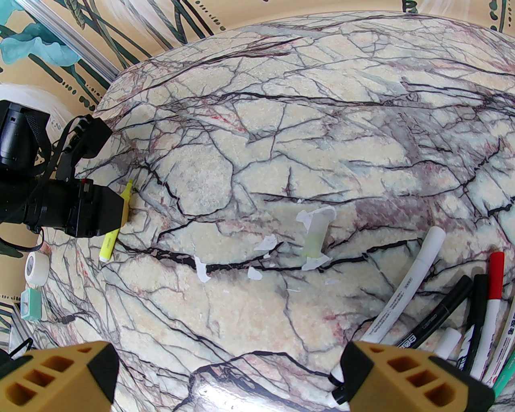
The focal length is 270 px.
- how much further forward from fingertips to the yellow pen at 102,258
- 0.21 metres.
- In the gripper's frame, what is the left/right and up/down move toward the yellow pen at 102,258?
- Left by 0.18 metres and down by 0.13 metres.
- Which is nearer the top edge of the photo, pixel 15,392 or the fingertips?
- The fingertips.
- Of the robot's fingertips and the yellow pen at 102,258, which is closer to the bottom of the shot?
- The robot's fingertips.
